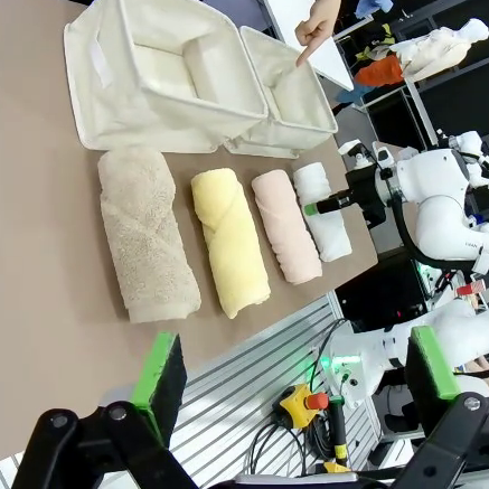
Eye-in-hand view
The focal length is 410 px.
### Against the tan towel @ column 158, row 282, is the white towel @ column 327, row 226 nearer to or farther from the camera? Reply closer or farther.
farther

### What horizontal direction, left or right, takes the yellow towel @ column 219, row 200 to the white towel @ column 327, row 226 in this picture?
right

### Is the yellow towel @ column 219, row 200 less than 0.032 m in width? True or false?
false

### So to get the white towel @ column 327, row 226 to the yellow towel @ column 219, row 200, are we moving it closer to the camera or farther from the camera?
closer

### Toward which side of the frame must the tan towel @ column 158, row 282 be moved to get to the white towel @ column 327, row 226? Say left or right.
right

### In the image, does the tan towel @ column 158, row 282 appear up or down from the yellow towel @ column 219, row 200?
down

